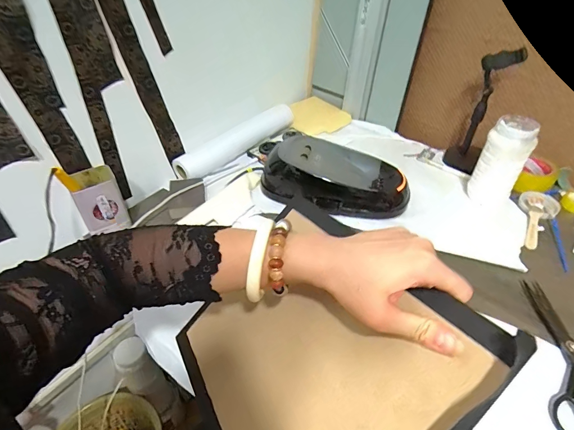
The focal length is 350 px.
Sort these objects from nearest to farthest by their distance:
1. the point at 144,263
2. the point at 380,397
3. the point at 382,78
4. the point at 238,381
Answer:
the point at 380,397, the point at 144,263, the point at 238,381, the point at 382,78

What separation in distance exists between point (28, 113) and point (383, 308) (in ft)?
1.896

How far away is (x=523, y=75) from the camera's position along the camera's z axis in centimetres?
72.8

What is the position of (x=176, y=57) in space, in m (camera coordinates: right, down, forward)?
(-0.216, -0.309, 0.678)

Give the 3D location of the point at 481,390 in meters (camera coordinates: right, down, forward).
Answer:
(0.129, 0.117, 0.230)

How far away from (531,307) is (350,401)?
40.5 centimetres

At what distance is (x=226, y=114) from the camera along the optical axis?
991 mm

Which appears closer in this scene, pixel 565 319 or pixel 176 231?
pixel 176 231

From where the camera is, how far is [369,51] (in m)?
0.866

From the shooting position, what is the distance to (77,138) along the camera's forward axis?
59.9 centimetres

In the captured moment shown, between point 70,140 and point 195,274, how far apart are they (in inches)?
17.07

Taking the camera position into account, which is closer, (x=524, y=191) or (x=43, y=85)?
(x=43, y=85)

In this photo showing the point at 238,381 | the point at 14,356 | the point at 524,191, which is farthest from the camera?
the point at 524,191

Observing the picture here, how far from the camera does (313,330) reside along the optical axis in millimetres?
331

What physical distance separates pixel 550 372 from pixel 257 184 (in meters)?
0.579

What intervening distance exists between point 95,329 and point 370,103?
844 mm

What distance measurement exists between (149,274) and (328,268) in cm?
16.2

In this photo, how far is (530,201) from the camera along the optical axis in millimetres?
700

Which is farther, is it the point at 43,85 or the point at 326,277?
the point at 43,85

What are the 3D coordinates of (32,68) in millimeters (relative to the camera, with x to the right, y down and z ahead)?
(-367, -211, 498)

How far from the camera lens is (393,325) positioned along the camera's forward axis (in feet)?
0.858

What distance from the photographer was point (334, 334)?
313mm

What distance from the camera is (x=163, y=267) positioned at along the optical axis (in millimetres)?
313
